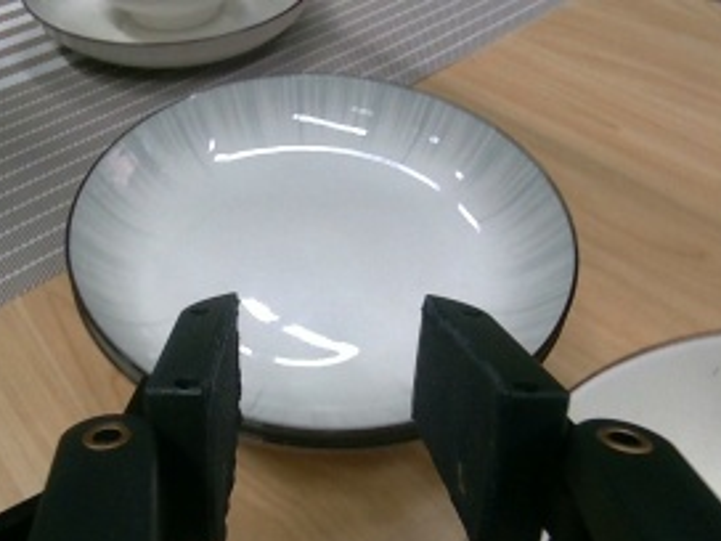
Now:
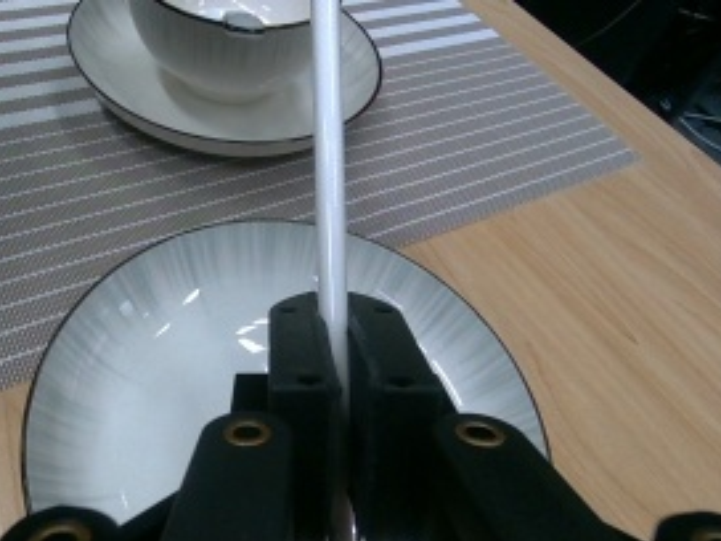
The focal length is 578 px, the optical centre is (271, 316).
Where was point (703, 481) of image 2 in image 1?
[715, 217]
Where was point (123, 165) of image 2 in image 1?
[102, 99]
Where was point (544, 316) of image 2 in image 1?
[525, 127]
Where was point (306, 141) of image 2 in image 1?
[263, 28]
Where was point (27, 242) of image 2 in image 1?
[31, 173]
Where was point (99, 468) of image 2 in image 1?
[146, 307]
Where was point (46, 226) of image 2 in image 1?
[45, 158]
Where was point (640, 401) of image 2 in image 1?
[635, 171]
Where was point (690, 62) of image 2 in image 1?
out of view
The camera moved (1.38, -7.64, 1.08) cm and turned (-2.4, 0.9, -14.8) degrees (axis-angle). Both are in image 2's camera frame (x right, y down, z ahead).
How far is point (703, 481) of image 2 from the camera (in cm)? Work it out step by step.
Same point in image 1: (715, 217)
Lens distortion: small
With the camera's turn undone = (715, 217) rotated by (2.4, -0.9, 14.8) degrees = (716, 309)
Shift in y = 309 - 481 = -172 px
Pixels from centre = 309 - 316 = -7 px
Depth = (focal length · move down - pixels from centre · move ahead) / shift = (578 · (-7.64) - (-7) · 1.08) / (-172) = (-4415.92 - (-7.56)) / (-172) = -4408.36 / (-172) = 25.6 cm
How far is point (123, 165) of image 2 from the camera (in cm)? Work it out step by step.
Same point in image 1: (102, 99)
Lens distortion: small
With the camera's turn undone = (102, 99) rotated by (2.4, -0.9, 14.8) degrees = (155, 32)
Shift in y = 32 - 165 = -133 px
Pixels from centre = 32 - 316 = -284 px
Depth = (focal length · move down - pixels from centre · move ahead) / shift = (578 · (-7.64) - (-284) · 1.08) / (-133) = (-4415.92 - (-306.72)) / (-133) = -4109.2 / (-133) = 30.9 cm
